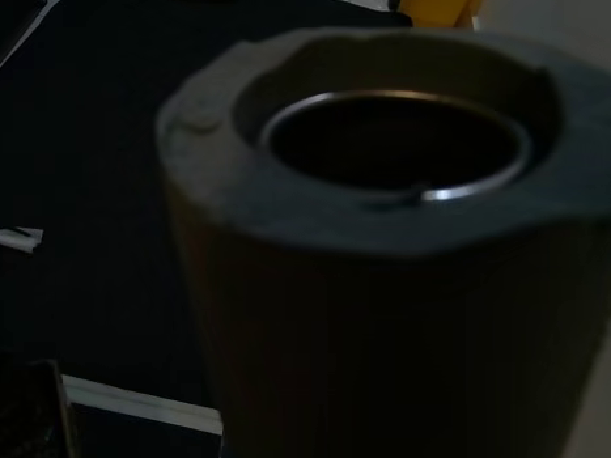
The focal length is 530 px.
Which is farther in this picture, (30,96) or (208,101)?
(30,96)

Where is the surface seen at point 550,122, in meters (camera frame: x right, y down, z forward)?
(0.039, -0.017, 0.085)

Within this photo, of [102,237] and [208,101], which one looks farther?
[102,237]

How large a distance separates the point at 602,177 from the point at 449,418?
0.126 feet

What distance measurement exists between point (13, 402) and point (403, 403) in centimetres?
53.4

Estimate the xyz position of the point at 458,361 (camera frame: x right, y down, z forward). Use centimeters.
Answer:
(2.0, 1.7, 7.1)

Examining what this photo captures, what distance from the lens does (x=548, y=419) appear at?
0.08 metres

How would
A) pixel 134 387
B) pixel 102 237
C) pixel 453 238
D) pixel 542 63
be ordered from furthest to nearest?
1. pixel 102 237
2. pixel 134 387
3. pixel 542 63
4. pixel 453 238

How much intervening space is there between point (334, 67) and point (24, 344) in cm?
79.6

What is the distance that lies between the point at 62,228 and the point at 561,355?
0.92 m

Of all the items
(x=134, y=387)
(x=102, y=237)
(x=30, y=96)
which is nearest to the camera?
(x=134, y=387)

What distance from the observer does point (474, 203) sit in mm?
67

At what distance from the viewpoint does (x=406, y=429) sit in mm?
78

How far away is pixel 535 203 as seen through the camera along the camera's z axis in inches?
2.54

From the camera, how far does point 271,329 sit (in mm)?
72

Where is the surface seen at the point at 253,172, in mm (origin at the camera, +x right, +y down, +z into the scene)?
(-7, -8, 71)

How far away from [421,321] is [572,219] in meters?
0.02

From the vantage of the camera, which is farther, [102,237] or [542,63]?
[102,237]

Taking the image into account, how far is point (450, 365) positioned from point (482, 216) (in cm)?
2.1

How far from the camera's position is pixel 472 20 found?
1493 millimetres

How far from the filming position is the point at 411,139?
0.09 meters

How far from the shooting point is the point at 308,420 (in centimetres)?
7.9

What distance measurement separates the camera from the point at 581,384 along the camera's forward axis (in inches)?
3.42
